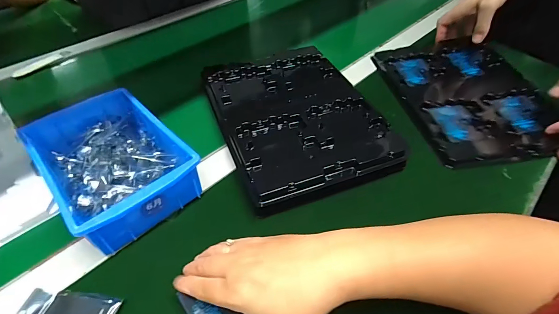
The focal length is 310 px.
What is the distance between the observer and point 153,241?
0.358 meters

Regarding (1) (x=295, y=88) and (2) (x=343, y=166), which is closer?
(2) (x=343, y=166)

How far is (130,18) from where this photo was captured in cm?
69.8

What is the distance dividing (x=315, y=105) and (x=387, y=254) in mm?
257

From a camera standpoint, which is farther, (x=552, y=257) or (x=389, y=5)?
(x=389, y=5)

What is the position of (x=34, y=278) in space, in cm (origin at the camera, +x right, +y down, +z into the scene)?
(-24.7, 12.3, 31.1)

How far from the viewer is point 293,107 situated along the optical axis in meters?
0.440

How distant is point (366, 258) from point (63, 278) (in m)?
0.295

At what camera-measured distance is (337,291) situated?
0.714 feet

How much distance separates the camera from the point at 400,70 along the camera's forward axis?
0.555 meters

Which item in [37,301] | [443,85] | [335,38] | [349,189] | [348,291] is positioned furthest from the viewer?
[335,38]

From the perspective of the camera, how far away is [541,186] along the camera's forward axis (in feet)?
1.257

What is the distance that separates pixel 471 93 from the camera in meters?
0.661

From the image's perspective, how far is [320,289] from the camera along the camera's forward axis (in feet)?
0.714

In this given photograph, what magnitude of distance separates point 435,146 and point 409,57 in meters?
0.229

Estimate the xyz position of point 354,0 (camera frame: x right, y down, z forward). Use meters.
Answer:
(0.284, -0.599, 1.172)

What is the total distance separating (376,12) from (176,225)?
114.5cm

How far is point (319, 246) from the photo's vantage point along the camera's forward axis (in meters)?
0.240

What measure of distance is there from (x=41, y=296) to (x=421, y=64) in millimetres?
628

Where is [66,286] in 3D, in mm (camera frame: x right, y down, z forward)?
(-209, 127, 301)

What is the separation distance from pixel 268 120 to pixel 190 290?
24.0 cm

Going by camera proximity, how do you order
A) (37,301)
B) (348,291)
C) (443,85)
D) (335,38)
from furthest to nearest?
1. (335,38)
2. (443,85)
3. (37,301)
4. (348,291)

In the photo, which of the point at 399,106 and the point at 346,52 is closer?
the point at 399,106
